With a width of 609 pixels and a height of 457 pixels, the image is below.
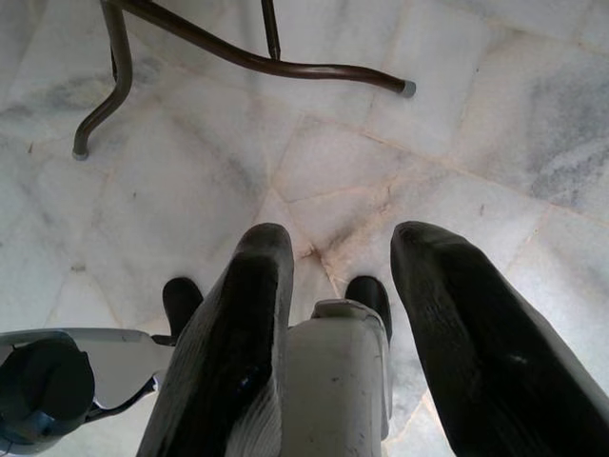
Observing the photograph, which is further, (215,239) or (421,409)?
(215,239)

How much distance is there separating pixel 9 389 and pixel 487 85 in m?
0.727

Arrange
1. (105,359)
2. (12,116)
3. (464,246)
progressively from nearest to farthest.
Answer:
(464,246) < (105,359) < (12,116)

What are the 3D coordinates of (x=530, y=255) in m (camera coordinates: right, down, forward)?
(0.351, 0.045, 0.596)

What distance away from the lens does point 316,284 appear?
655 millimetres

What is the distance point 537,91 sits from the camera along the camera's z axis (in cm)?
61.7

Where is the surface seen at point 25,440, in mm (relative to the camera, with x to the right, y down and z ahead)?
(-230, 174, 315)

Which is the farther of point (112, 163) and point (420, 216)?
point (112, 163)

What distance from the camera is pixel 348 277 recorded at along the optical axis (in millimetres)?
645

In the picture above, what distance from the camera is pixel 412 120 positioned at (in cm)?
64.7

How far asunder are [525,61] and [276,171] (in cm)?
45.3

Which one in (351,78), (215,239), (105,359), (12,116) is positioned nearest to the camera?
(105,359)

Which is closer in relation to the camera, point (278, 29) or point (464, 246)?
point (464, 246)

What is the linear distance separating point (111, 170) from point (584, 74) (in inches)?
33.54

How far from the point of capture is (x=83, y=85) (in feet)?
2.620

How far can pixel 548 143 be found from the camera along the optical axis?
606 millimetres

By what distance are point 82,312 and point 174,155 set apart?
35.4cm

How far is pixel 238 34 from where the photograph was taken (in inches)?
28.60

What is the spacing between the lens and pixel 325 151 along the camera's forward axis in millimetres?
672

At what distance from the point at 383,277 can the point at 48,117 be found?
0.763 meters

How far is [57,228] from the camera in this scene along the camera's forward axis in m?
0.771

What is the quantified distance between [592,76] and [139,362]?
2.539ft

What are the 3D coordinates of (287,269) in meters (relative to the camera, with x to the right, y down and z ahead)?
(-0.004, 0.010, 0.088)
